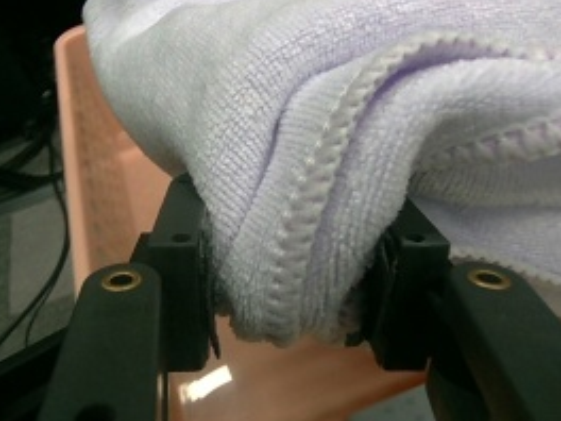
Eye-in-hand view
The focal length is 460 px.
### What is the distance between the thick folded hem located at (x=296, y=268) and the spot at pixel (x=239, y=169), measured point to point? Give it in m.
0.02 m

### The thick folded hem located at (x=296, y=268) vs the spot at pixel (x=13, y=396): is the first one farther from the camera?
yes

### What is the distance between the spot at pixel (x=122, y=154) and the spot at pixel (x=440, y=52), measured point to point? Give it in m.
0.29 m

